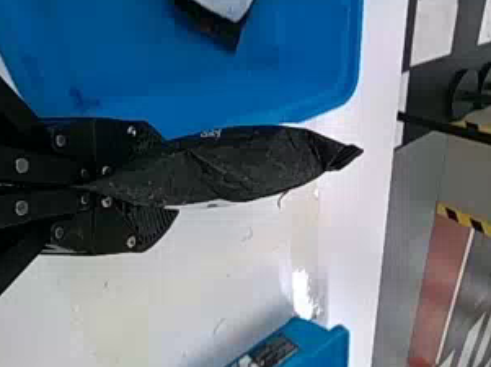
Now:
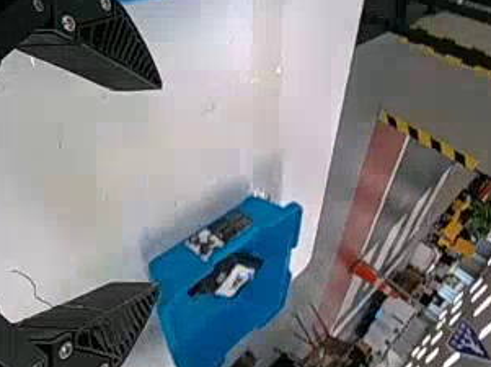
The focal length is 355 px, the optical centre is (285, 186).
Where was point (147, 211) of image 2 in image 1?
[186, 339]
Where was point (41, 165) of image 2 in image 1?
[87, 303]
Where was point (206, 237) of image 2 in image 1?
[247, 365]
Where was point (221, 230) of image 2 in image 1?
[262, 357]
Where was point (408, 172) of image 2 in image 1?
[479, 266]
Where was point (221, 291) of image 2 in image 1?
out of view
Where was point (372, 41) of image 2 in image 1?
[421, 139]
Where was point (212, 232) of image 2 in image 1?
[253, 359]
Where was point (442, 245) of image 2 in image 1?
out of view
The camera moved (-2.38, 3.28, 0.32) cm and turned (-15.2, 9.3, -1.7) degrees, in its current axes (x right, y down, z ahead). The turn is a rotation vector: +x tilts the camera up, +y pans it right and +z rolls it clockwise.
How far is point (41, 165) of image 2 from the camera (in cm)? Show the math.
In image 1: (87, 303)
Lens distortion: small
Without the rotation = (87, 303) rotated by (15.2, -9.3, 1.7) degrees = (14, 205)
Parallax in y = 205 - 165 = 40 px
Pixels from centre = 205 - 186 = 19 px
Depth = (focal length * move down - pixels from centre * move ahead) / parallax = (355 * 3.28 - 19 * 0.32) / 40 = (1164.4 - 6.08) / 40 = 1158.32 / 40 = 29.0 cm
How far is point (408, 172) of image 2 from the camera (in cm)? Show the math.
In image 1: (479, 266)
Lens distortion: small
Without the rotation = (479, 266) rotated by (15.2, -9.3, 1.7) degrees = (405, 173)
Parallax in x = 405 - 408 = -3 px, too small to triangulate
Depth ≈ 445.2 cm
